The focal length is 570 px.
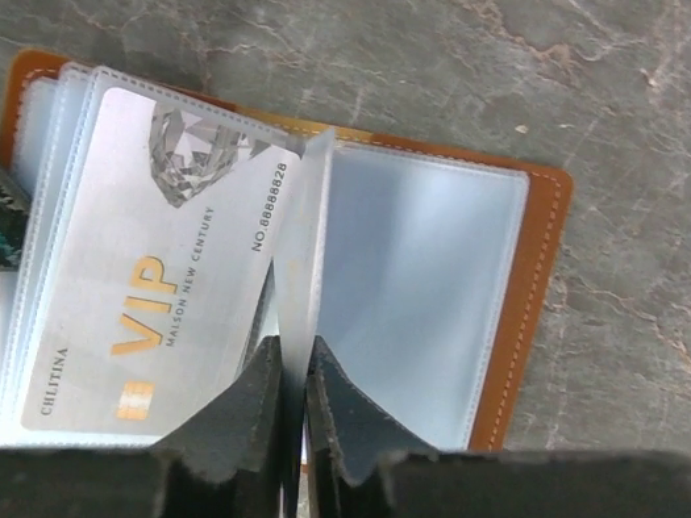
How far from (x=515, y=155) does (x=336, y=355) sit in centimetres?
7.8

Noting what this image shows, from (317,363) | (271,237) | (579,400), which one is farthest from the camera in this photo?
(579,400)

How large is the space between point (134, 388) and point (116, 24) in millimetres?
104

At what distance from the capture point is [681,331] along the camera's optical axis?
177mm

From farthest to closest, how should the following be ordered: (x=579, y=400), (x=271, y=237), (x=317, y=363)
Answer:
(x=579, y=400)
(x=271, y=237)
(x=317, y=363)

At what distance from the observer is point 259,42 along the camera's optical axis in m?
0.164

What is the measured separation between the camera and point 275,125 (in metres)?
0.166

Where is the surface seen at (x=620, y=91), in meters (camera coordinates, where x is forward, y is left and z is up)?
(0.169, -0.078, 0.047)

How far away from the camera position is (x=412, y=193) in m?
0.165

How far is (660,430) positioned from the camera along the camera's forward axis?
180 millimetres

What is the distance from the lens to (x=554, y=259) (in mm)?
173

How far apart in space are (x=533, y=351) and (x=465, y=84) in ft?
0.268

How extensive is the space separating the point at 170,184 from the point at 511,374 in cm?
11.4

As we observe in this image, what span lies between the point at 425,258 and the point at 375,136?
0.125 feet

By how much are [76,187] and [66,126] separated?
0.013 m

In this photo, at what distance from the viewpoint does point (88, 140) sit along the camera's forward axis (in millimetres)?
121

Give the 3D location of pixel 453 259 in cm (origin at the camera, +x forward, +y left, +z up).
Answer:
(16.8, -3.1, 0.0)

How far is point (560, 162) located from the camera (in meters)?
0.171

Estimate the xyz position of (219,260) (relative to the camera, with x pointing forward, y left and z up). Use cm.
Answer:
(14.6, 3.3, -0.1)

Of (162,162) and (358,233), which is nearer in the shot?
(162,162)

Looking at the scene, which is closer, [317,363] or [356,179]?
[317,363]

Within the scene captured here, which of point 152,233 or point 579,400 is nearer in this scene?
point 152,233

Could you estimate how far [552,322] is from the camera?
0.576ft
